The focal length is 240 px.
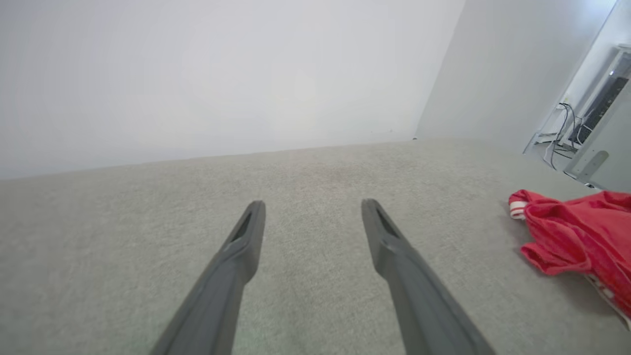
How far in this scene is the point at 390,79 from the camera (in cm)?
60.1

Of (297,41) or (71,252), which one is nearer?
(71,252)

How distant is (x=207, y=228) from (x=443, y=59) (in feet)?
2.317

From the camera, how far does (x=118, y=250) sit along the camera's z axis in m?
0.181

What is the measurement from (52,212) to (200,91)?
27.8 cm

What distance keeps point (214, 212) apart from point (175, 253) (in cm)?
5.1

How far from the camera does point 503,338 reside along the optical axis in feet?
0.531

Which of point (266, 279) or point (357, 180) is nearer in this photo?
point (266, 279)

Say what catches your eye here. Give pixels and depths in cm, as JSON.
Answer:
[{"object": "wall", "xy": [197, 74], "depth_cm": 40.7}]

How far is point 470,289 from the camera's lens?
0.623 ft

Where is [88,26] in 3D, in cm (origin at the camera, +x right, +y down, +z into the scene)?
(-30.5, -19.0, 31.4)

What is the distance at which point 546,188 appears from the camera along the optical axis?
37.5cm

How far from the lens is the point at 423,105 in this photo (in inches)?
27.71

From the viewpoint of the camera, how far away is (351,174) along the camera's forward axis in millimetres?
315

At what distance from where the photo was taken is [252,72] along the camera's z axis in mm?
445

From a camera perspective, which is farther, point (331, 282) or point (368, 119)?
point (368, 119)

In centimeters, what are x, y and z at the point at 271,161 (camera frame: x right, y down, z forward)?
(-5.7, -0.8, 32.6)

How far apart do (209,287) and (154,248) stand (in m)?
0.158
